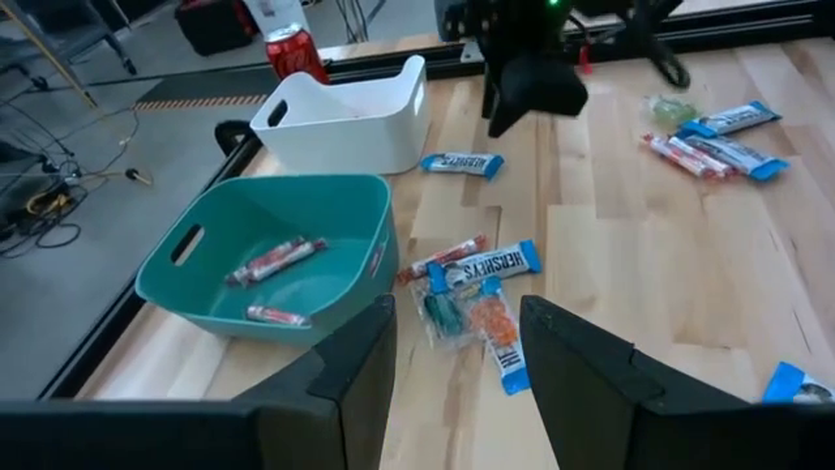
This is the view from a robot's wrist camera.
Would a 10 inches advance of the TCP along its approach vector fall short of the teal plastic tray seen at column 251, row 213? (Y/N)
Y
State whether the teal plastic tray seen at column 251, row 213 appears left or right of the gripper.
Left
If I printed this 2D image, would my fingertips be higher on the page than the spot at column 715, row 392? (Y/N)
Y
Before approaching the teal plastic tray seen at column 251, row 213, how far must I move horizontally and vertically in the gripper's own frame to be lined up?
Left by 7.3 inches / down by 2.7 inches
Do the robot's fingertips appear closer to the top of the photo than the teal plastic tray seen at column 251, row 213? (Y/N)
N
